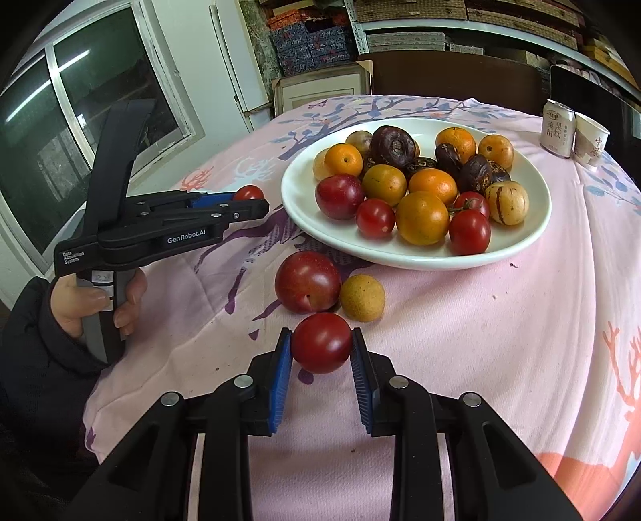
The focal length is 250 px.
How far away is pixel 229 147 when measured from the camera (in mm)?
461

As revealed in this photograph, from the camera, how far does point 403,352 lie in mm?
129

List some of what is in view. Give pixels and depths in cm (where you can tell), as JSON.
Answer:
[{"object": "plum", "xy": [307, 287], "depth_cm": 14.3}, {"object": "plate", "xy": [533, 225]}, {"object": "longan", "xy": [363, 297], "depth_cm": 13.6}, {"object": "desk", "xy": [501, 341], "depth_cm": 11.4}]

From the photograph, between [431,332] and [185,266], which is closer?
[431,332]

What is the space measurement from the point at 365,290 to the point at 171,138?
4.763 feet

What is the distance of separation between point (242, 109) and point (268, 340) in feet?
5.041

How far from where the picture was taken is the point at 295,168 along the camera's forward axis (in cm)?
24.1

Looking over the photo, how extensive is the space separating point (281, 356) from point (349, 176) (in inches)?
5.74

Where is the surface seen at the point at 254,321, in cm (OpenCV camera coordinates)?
(-4.8, 3.4, 16.9)

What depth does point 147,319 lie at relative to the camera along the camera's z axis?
7.66 inches

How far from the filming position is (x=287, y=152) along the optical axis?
362 mm

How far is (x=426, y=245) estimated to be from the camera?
0.511 ft

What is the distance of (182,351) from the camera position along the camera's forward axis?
0.163m

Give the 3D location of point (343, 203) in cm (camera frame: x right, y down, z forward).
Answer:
(1.6, -5.3, 18.3)

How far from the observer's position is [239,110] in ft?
3.897

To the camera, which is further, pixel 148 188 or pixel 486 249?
pixel 148 188

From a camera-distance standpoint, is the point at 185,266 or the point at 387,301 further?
the point at 185,266

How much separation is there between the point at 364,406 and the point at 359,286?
0.074 meters
